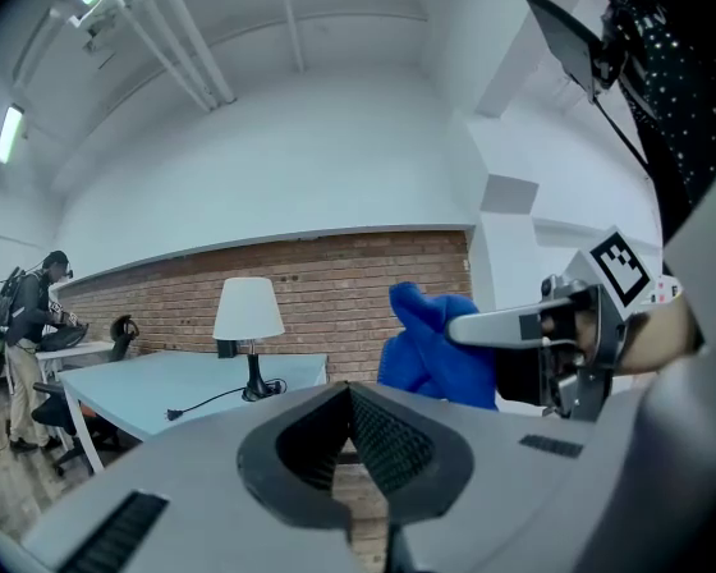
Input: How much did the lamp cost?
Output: I can't tell the lamp's price from a photo.
Input: Depth reading at the lamp at pixel 248,321, in m?
Output: 0.46 meters.
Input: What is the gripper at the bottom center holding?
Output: Nothing that can be seen
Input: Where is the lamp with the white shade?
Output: It is standing on the pale blue table, in front of the brick wall.
Input: Where along the depth axis is the spot at 344,340, counting from the camera, in m?
Output: 1.07 meters.
Input: What's the range from the camera to the spot at 283,302, in m?
Output: 1.08 meters.
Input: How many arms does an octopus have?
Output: An octopus has eight arms.
